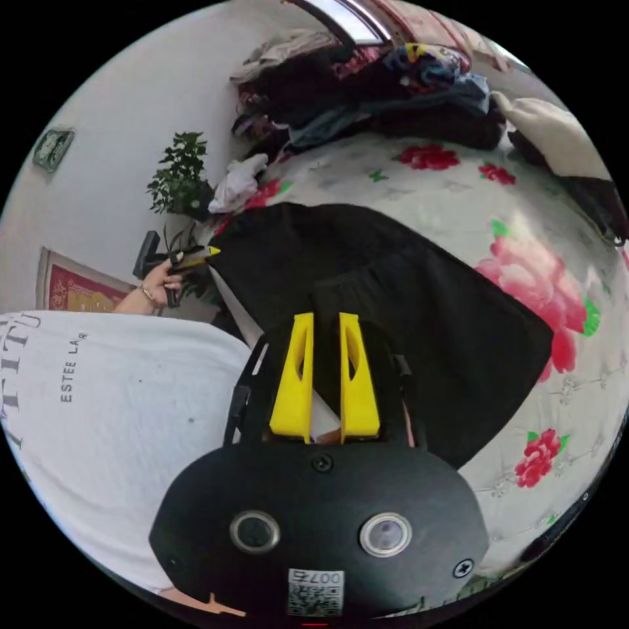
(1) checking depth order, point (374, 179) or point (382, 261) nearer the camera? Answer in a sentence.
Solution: Point (382, 261) is closest.
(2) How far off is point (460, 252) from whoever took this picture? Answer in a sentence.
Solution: It's about 18.2 cm away.
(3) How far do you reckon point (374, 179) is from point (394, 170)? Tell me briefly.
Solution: approx 4.8 cm
